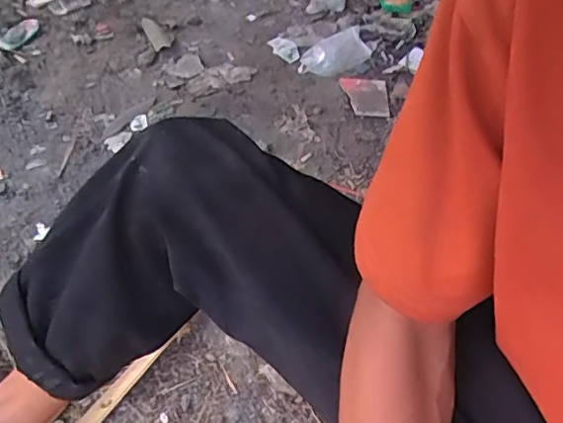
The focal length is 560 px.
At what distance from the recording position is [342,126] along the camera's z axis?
1130mm

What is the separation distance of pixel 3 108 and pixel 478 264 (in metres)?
1.240

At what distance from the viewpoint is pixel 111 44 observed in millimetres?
1414

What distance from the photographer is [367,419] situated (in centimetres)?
33.5

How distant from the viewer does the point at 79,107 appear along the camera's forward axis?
120.8 centimetres

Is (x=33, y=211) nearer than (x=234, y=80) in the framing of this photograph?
Yes

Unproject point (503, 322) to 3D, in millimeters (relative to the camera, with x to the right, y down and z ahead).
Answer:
(121, 61, 304)

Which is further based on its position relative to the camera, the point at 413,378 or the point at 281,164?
the point at 281,164

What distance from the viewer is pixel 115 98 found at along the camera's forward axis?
1240 millimetres

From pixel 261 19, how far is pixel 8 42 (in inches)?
26.24

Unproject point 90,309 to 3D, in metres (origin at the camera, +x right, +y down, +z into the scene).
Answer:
(-0.173, 0.089, 0.505)

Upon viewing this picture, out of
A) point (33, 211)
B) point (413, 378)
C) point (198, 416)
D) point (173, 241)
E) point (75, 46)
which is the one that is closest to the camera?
point (413, 378)

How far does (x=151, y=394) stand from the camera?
2.426 feet

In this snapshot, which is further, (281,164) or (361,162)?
(361,162)

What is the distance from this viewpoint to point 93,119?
1192 millimetres

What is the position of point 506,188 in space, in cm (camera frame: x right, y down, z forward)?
(10.1, -1.0, 25.1)

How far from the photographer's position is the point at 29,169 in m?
1.073

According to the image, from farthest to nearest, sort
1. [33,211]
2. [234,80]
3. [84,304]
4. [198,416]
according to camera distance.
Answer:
[234,80] > [33,211] > [198,416] > [84,304]

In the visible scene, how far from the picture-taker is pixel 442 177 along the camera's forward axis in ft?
0.916

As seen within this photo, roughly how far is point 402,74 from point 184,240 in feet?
3.149

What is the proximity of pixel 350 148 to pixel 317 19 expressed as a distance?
51.6 cm

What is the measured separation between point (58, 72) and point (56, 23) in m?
0.247

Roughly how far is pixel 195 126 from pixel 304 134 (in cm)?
66.6
